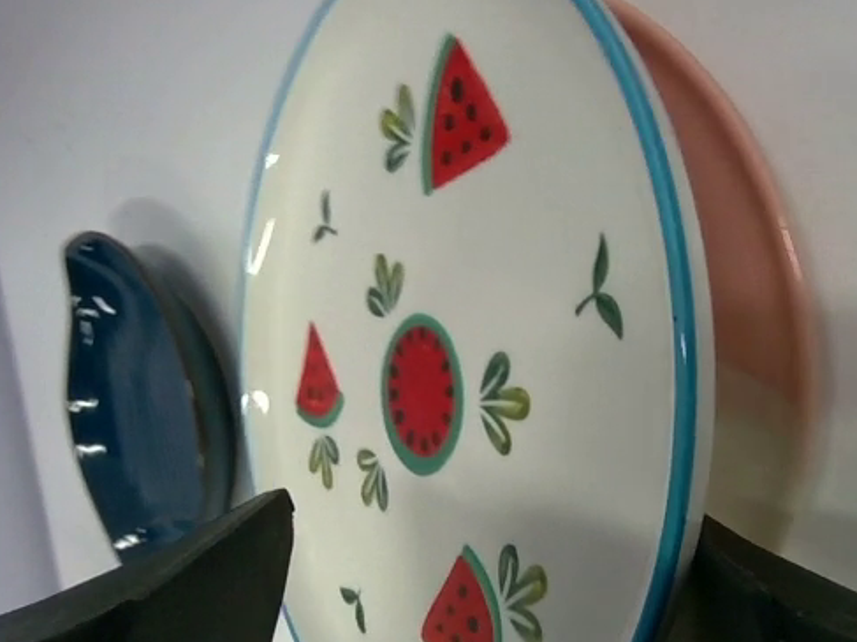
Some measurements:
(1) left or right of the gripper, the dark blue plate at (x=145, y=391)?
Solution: left
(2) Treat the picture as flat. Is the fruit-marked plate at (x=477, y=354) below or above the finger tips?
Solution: above
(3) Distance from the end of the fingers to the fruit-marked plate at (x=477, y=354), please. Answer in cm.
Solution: 3.8cm
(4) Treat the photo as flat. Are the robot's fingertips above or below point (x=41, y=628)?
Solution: above
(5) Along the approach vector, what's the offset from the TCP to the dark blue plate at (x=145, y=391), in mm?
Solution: 147mm
